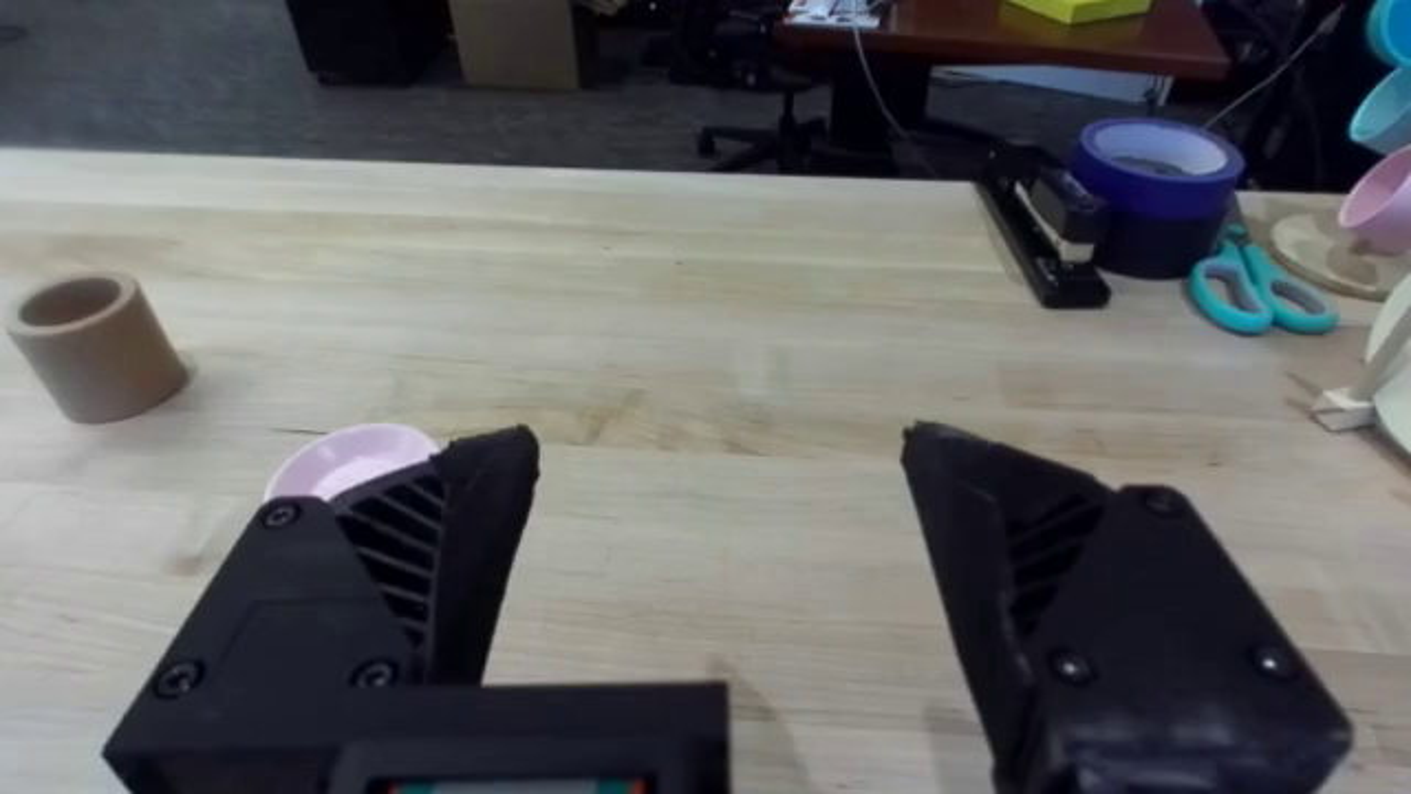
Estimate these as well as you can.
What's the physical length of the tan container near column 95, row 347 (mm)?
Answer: 80
